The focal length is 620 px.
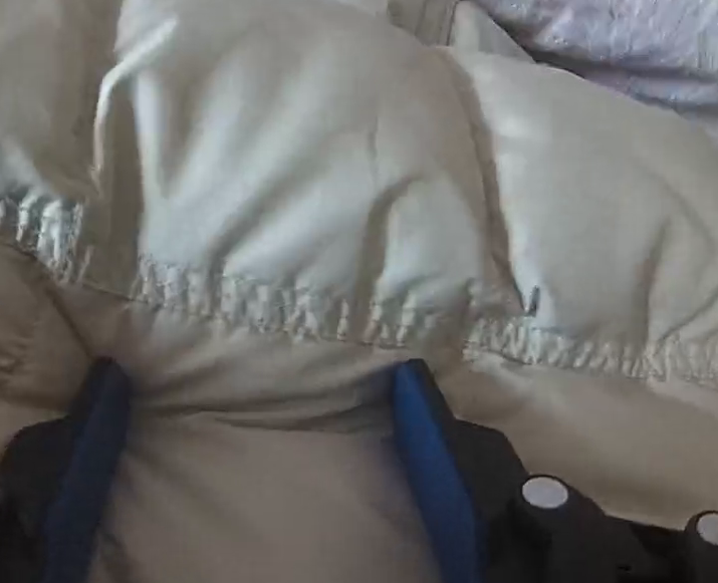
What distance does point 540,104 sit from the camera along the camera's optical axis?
0.499 feet

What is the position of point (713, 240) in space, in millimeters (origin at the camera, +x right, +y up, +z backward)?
(95, 11, -144)

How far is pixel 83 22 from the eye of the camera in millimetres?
111

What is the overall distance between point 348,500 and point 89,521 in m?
0.046

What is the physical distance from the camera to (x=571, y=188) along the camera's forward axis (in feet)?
0.457

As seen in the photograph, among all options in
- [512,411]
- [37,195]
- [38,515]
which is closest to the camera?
[38,515]

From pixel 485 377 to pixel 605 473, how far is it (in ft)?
0.111

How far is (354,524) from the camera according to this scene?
0.346 feet

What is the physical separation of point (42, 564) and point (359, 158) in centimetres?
9.1

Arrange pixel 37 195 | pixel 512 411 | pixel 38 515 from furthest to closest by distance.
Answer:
1. pixel 512 411
2. pixel 37 195
3. pixel 38 515

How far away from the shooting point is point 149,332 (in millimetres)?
108

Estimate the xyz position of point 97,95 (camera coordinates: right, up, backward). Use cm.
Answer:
(-5.1, 3.8, -10.9)

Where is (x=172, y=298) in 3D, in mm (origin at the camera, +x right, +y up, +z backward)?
(-34, -2, -109)

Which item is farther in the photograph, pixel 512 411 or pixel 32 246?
pixel 512 411

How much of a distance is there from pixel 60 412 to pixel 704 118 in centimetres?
30.9

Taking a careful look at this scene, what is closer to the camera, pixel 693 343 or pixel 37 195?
pixel 37 195

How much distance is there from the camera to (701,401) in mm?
133

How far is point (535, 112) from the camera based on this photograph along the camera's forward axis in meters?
0.150

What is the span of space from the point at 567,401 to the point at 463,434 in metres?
0.039

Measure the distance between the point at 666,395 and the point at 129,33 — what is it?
0.482ft

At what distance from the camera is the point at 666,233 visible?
14.1 cm

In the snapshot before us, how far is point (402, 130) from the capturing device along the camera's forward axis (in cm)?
12.6

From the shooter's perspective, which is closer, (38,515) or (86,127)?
(38,515)
